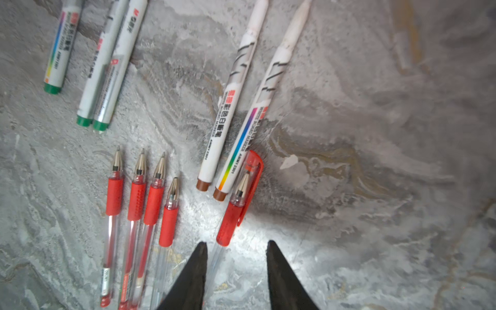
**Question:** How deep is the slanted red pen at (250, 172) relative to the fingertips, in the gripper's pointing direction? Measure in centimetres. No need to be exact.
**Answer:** Around 3 cm forward.

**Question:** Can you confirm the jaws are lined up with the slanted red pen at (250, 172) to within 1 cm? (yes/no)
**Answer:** No.

